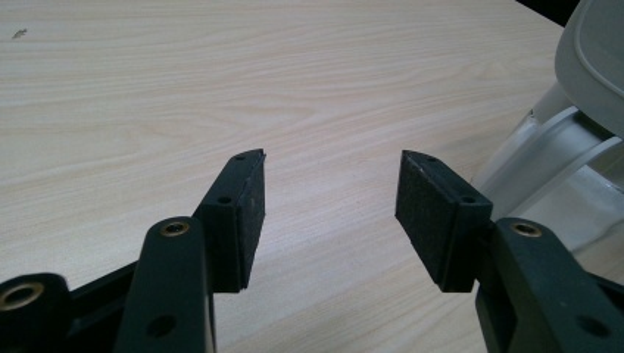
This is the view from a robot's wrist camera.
### I'd like the distance from the camera to the white container @ x=567, y=155.
134 mm

### Depth to the surface at x=568, y=63, please.
132 mm

### Check: the surface at x=31, y=56 nearer than 500 mm to camera?
yes

### Tell me how far into the scene the surface at x=259, y=294 sits, measured from the camera.
153 mm

### Which is the far one, the surface at x=433, y=199 or the surface at x=399, y=299?
the surface at x=399, y=299

### Which is nearest the camera out of the surface at x=325, y=74 and the surface at x=31, y=236?
the surface at x=31, y=236

### Please estimate how far the white container @ x=567, y=155 lies from the surface at x=433, y=199.
89 mm

